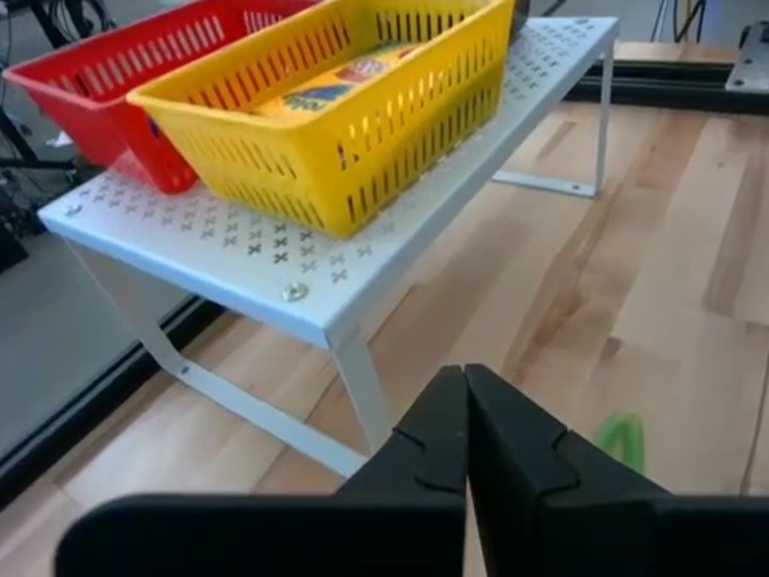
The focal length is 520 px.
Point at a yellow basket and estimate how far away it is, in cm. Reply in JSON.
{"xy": [322, 167], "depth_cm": 18.4}
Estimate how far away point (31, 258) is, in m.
2.251
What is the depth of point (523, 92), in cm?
28.8
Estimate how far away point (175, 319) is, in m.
0.383
